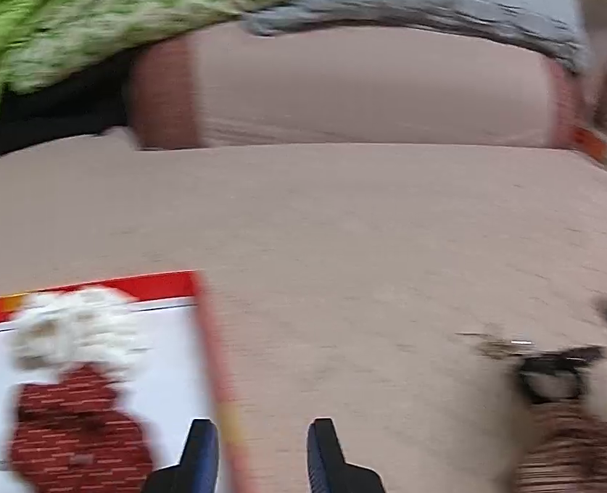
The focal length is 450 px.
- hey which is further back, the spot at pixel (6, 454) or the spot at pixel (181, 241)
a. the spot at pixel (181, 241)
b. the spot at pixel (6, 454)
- a
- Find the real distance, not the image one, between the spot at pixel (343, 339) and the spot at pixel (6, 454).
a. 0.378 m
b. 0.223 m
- b
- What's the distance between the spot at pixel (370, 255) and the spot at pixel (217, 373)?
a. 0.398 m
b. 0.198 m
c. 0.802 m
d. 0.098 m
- b
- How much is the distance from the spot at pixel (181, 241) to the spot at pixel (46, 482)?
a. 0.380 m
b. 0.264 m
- b
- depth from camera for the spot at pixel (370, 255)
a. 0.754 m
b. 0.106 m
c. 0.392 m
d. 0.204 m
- c
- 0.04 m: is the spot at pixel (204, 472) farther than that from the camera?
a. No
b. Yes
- b
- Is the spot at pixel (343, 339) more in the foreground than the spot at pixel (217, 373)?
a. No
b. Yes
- a
